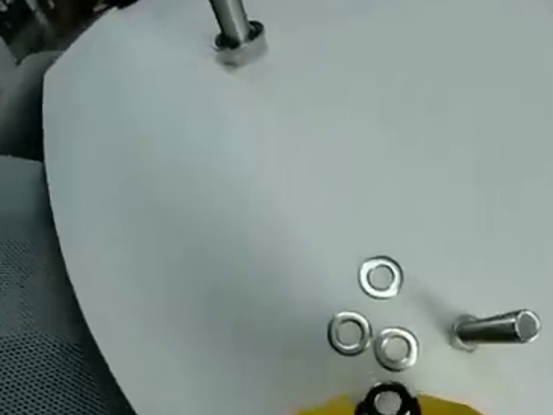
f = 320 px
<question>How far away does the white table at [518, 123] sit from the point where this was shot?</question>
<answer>Roughly 144 mm.</answer>
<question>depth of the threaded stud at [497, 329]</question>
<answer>Roughly 72 mm.</answer>
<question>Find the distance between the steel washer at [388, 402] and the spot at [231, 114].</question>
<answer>Roughly 177 mm.</answer>
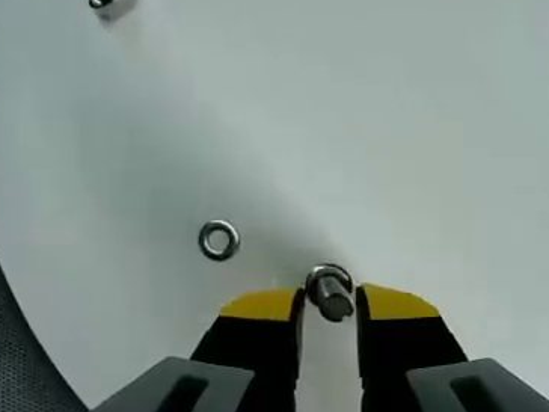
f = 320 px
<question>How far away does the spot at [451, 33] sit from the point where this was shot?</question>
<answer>Roughly 154 mm.</answer>
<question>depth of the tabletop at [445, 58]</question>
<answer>Roughly 152 mm.</answer>
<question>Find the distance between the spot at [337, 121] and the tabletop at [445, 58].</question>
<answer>Roughly 80 mm.</answer>
